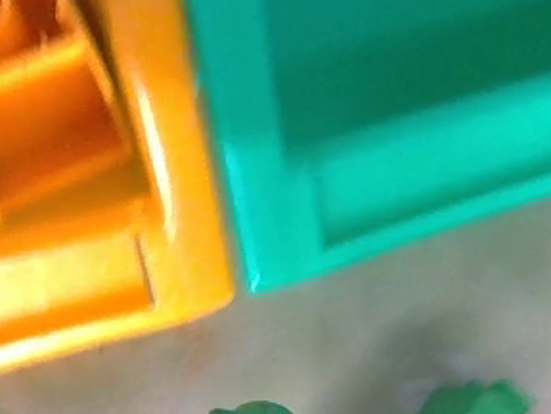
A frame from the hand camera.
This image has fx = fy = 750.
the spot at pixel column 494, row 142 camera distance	145 mm
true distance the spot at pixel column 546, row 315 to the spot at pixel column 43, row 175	122 mm
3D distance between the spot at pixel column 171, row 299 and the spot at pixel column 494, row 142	68 mm
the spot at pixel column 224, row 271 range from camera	137 mm
